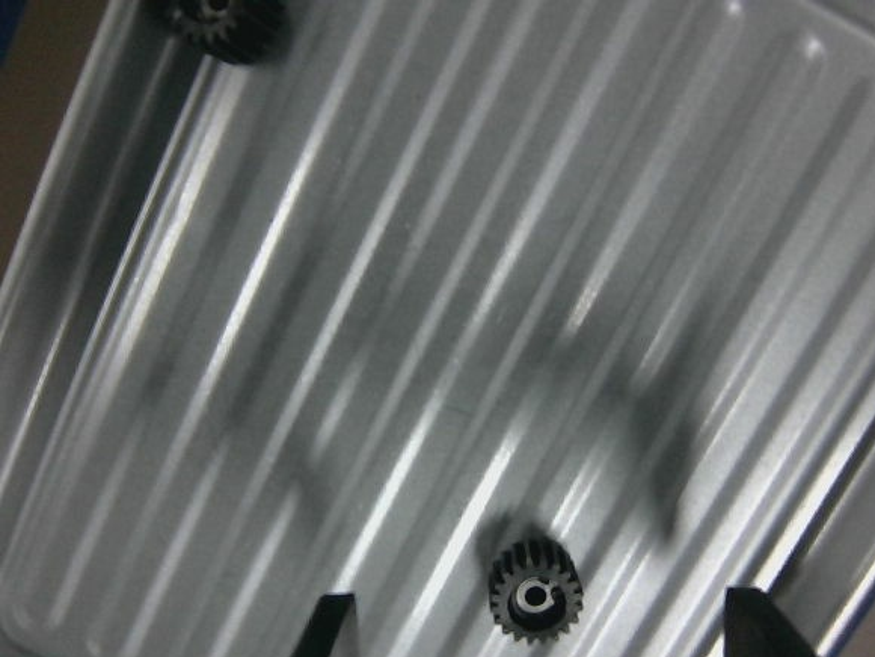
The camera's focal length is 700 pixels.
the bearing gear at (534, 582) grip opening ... 2 centimeters
